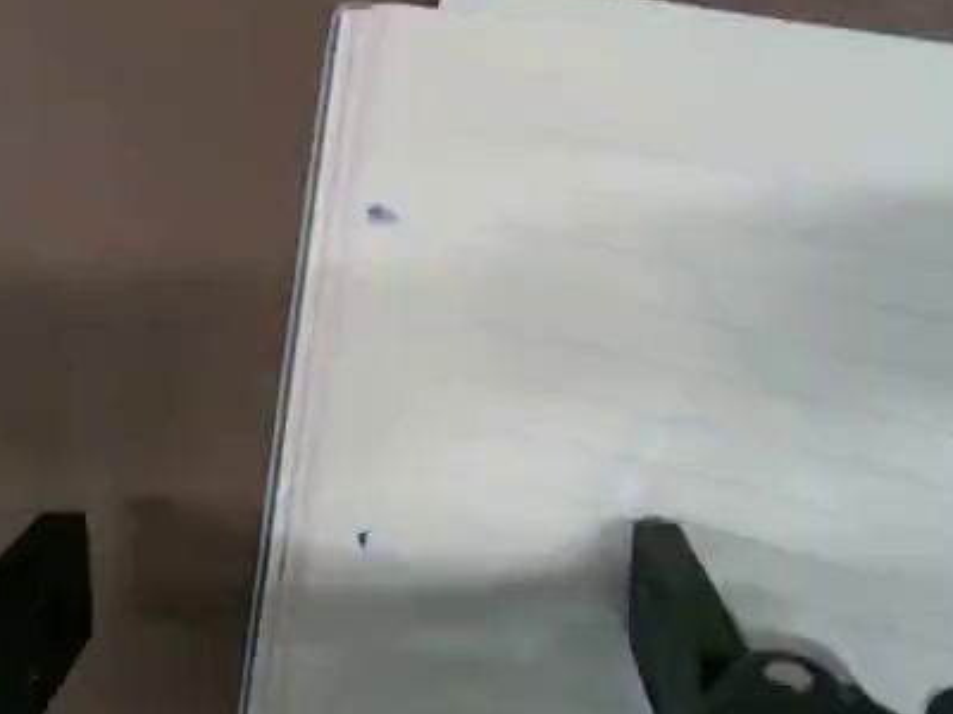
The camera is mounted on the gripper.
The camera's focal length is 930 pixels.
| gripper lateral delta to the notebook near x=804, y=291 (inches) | right by 2.7 |
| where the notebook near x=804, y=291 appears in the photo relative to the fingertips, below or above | above |
